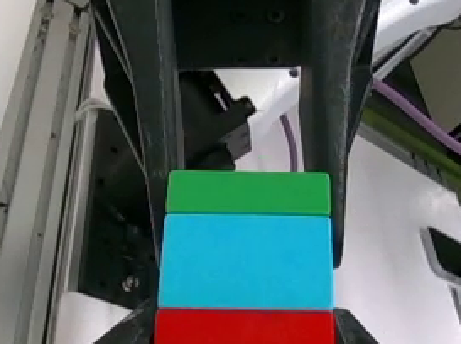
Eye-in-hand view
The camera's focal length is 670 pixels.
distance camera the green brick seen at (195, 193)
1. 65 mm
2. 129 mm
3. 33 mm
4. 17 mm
2

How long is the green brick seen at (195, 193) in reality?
31 mm

